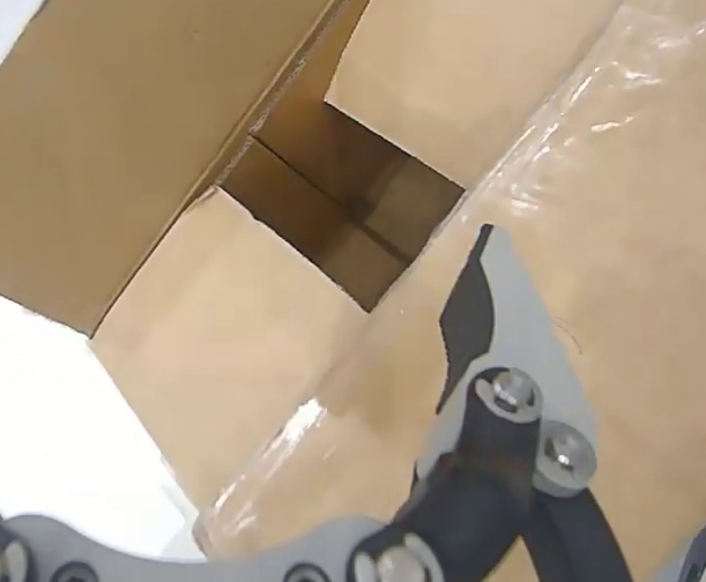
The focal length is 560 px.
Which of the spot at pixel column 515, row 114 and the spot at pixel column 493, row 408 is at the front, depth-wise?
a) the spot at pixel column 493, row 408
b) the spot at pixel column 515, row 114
a)
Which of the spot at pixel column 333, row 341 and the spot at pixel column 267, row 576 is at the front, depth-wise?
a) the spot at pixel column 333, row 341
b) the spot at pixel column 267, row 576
b)
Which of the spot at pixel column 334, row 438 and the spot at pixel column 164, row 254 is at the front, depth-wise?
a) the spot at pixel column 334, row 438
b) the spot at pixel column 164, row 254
a)
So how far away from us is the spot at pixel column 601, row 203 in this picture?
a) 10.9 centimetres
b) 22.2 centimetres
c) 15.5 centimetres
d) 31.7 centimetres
b)
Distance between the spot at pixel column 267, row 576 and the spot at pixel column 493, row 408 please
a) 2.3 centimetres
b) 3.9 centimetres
b)
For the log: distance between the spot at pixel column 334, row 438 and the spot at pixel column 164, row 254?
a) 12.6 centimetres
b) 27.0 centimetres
a)
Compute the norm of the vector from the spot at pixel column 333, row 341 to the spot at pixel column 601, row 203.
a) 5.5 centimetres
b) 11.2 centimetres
b)
